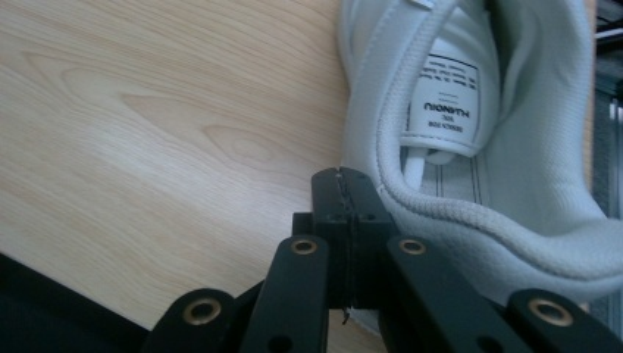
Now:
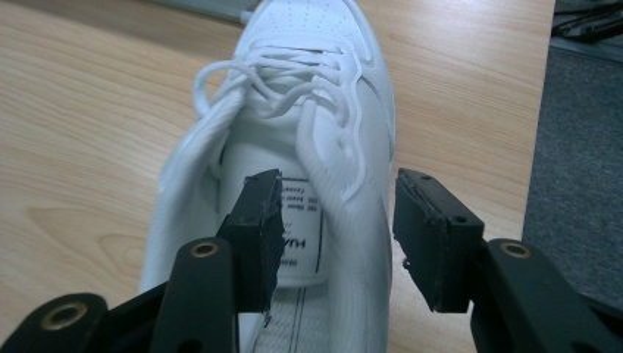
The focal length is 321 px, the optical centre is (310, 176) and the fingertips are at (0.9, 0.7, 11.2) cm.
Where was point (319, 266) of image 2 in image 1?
[475, 138]
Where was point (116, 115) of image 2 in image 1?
[205, 19]
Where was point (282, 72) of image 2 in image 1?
out of view
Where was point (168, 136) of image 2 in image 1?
[263, 44]
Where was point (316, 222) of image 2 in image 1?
[475, 98]
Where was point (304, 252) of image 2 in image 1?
[468, 122]
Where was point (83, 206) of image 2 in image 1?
[180, 97]
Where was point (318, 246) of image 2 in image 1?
[477, 119]
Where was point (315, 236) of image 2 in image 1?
[475, 110]
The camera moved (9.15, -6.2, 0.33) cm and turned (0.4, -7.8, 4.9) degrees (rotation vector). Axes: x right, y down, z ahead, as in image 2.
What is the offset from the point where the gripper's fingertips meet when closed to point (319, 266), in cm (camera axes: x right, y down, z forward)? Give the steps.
Same point in image 1: (475, 138)
Lens distortion: small
With the camera's turn undone = (475, 138) rotated by (-0.4, 7.8, -4.9) degrees = (530, 120)
Shift in x = 530 - 319 = 211 px
Pixels from centre = 530 - 310 = 220 px
Depth = (focal length * move right - pixels from centre * move ahead) / shift = (321 * 9.15 - 220 * 0.33) / 211 = (2937.15 - 72.6) / 211 = 2864.55 / 211 = 13.6 cm
Right of the camera = (x - centre x) * depth / focal length = (319 - 310) * 13.6 / 321 = 0.4 cm
Down from the camera = (y - centre y) * depth / focal length = (266 - 176) * 13.6 / 321 = 3.8 cm
From the fingertips = (right, down, depth) - fingertips = (0.4, 3.8, 13.6) - (0.9, 0.7, 11.2) = (-0.5, 3.1, 2.4) cm
Is that point where the fingertips would close? no
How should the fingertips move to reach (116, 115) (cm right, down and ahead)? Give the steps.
Same point in image 1: (205, 19)
Lens distortion: small
With the camera's turn undone = (205, 19) rotated by (-0.4, 7.8, -4.9) degrees = (240, 35)
Shift in x = 240 - 116 = 124 px
Pixels from centre = 240 - 310 = -70 px
Depth = (focal length * move right - pixels from centre * move ahead) / shift = (321 * 9.15 - (-70) * 0.33) / 124 = (2937.15 - (-23.1)) / 124 = 2960.25 / 124 = 23.9 cm
Right of the camera: about -14.6 cm
Down from the camera: about -4.6 cm
From the fingertips = (right, down, depth) - fingertips = (-14.6, -4.6, 23.9) - (0.9, 0.7, 11.2) = (-15.5, -5.3, 12.7) cm
Is that point where the fingertips would close? no
